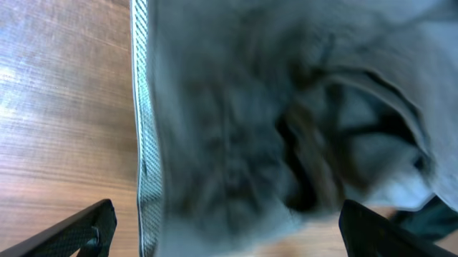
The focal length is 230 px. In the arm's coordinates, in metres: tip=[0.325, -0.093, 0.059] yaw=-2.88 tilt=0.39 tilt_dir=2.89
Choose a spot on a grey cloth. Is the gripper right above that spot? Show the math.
Grey cloth: at (304, 90)
Spot straight below the gripper: (192, 122)
Offset right in the image ≈ 0.079 m
Offset up in the image ≈ 0.010 m
Image right, in the arm's axes = (cos(yaw), sin(yaw)) = (cos(-2.88), sin(-2.88)) = (-0.966, -0.259)
Image up, in the arm's axes = (-sin(yaw), cos(yaw)) = (0.259, -0.966)
Move = offset right * image right + offset up * image up = 0.079 * (-0.966, -0.259) + 0.010 * (0.259, -0.966) = (-0.074, -0.030) m
New position = tip + move = (0.325, -0.093) + (-0.074, -0.030) = (0.251, -0.123) m
Distance to move = sqrt((-0.074)^2 + (-0.030)^2) = 0.080 m
Lined up (within 0.02 m)? 0.080 >= 0.02, so no
